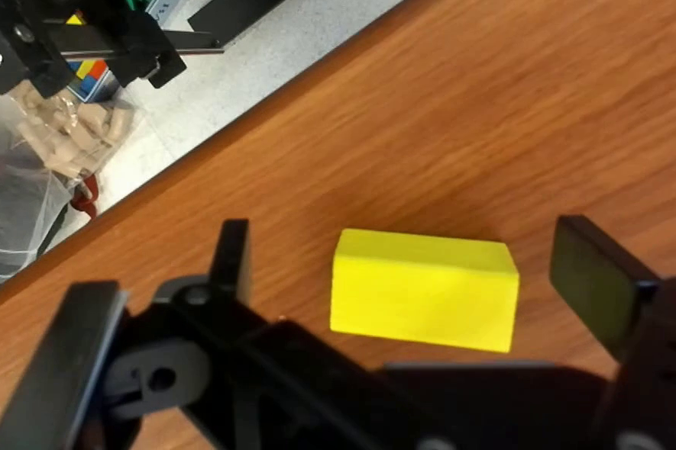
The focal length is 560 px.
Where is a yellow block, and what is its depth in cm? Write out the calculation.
Location: (423, 288)
Opposite edges: (333, 278), (517, 299)
Size in the image = sqrt((517 - 333)**2 + (299 - 278)**2) = 185 px
Actual size ~ 6.4 cm
Distance from the camera = focal length * actual size / size in the image = 560 * 6.4 / 185 = 19.4 cm
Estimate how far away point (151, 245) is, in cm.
24.6
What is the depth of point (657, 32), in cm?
19.0
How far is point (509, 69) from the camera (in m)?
0.201
